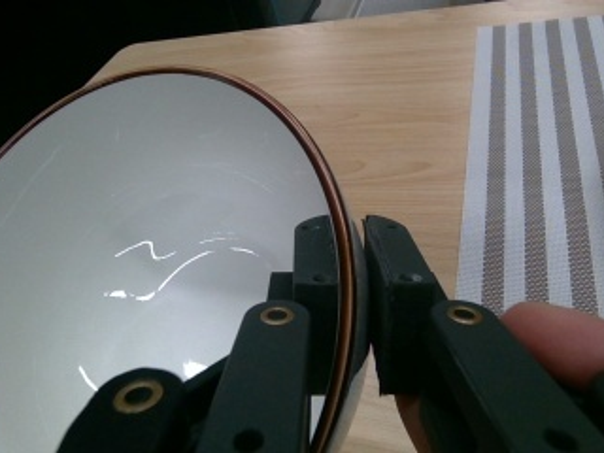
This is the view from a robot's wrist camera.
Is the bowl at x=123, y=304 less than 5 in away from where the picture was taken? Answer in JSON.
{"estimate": false}
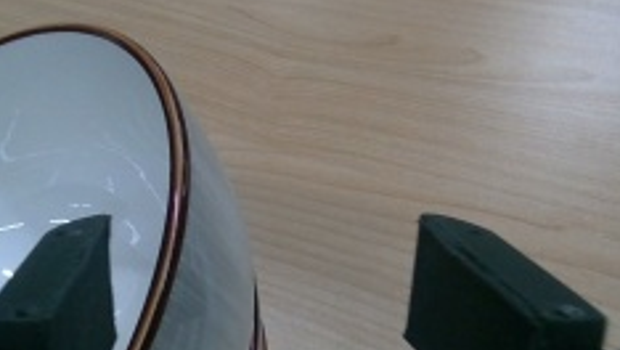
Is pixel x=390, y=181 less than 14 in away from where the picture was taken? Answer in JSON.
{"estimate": true}
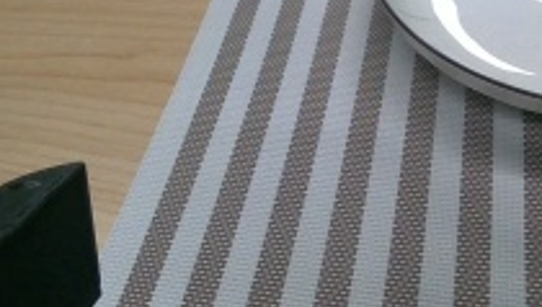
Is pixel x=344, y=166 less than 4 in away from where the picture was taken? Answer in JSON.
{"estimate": false}
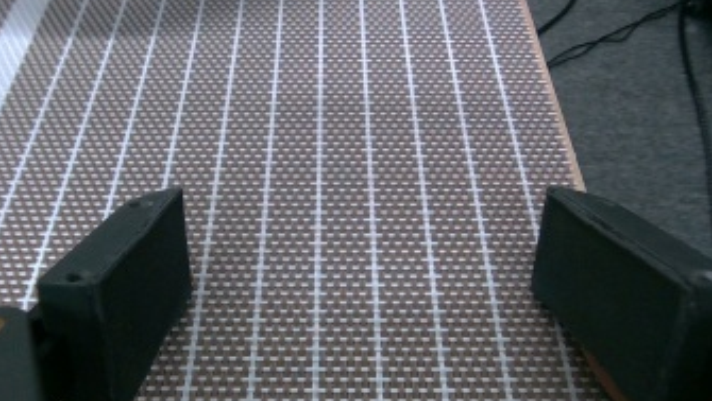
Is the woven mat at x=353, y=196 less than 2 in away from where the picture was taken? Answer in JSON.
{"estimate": false}
